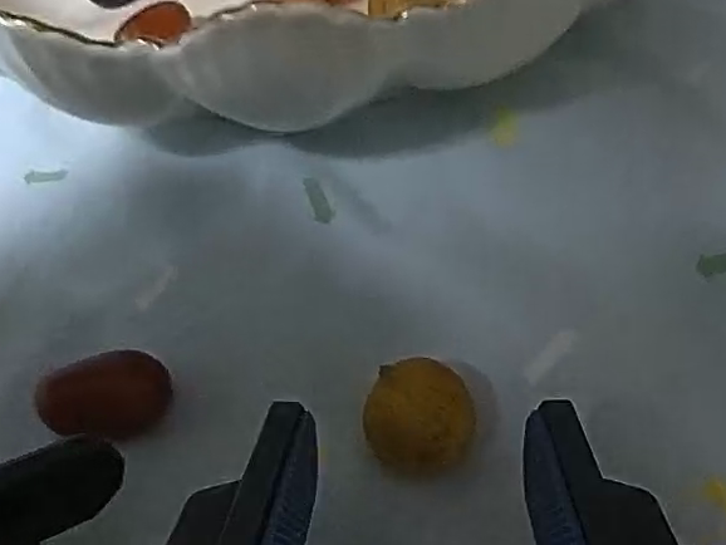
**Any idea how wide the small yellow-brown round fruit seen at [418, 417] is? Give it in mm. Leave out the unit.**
22

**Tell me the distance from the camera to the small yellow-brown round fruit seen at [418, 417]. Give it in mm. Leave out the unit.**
142

